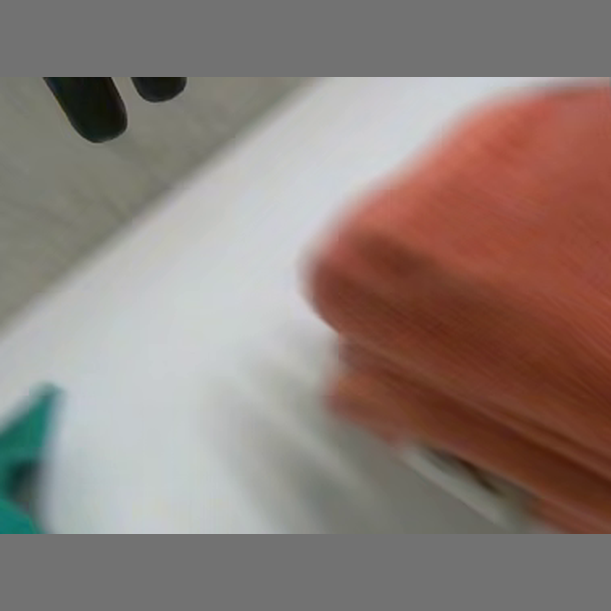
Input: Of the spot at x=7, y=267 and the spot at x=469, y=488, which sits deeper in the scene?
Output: spot at x=7, y=267
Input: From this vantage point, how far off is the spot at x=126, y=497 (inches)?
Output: 12.0
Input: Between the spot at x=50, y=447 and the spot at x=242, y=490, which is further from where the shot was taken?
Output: spot at x=50, y=447
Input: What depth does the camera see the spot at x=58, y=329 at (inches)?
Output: 20.8
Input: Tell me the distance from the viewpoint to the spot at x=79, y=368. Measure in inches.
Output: 17.4
